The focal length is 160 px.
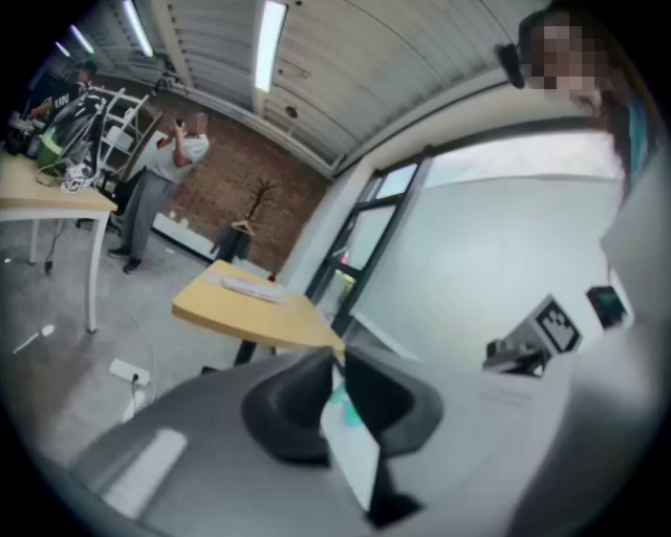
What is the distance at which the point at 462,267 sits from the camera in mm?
801

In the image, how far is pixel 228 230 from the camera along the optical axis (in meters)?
2.239

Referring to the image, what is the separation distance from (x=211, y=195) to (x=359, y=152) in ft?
8.697

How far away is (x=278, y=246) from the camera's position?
2926mm

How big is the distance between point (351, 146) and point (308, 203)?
134.4 cm

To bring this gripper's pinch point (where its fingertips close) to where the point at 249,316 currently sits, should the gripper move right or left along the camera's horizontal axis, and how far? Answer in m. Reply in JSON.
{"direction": "left", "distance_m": 0.304}

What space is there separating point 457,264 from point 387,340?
2.220 ft

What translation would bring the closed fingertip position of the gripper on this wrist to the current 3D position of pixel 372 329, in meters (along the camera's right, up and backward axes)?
(0.258, -0.398, -0.997)

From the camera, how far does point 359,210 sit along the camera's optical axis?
2081 millimetres

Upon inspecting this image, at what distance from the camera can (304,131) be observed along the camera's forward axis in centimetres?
235.1

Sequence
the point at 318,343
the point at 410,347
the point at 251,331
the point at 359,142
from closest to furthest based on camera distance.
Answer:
the point at 251,331
the point at 318,343
the point at 410,347
the point at 359,142

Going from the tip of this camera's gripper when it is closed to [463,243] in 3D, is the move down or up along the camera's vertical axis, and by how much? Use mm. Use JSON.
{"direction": "up", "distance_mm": 215}

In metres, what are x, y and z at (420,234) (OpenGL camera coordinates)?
(0.667, 0.276, -1.146)

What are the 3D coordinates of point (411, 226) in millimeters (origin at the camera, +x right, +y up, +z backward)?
(640, 370, -1250)

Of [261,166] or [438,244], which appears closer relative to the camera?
[438,244]

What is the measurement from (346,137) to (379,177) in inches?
35.60

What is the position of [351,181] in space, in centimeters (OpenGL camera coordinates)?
(21.0, 123.6, -205.3)

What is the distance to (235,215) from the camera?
98.13 inches

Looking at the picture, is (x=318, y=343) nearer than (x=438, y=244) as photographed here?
Yes

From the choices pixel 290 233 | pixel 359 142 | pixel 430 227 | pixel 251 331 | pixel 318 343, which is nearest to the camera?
pixel 251 331

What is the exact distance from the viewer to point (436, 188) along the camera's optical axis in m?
1.162

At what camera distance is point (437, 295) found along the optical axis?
87.3cm

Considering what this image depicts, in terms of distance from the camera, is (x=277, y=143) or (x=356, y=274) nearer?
(x=356, y=274)

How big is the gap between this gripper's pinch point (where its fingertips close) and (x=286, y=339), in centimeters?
44.4

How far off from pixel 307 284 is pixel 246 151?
107.91 inches

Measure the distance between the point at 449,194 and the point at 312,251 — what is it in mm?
1614

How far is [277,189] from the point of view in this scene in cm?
269.2
